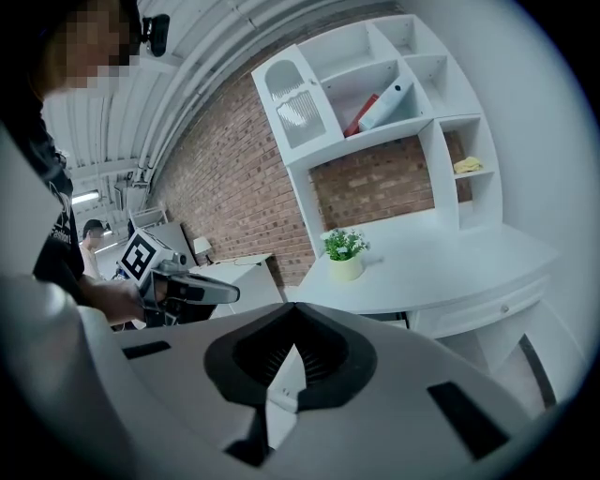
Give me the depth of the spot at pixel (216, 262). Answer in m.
Its depth is about 1.569 m.
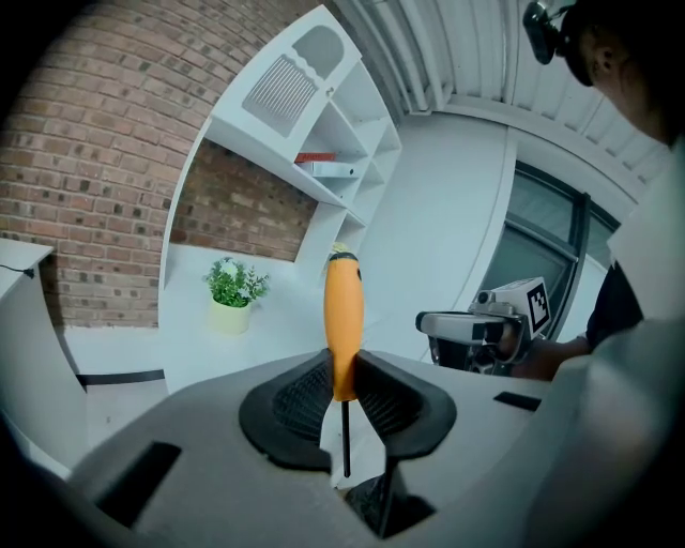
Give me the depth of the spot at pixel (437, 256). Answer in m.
Its depth is about 1.065 m.
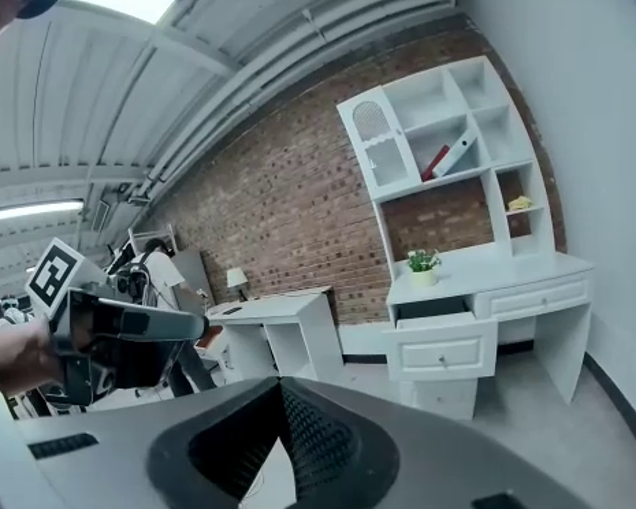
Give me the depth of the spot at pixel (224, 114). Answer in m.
Its depth is about 1.620 m.
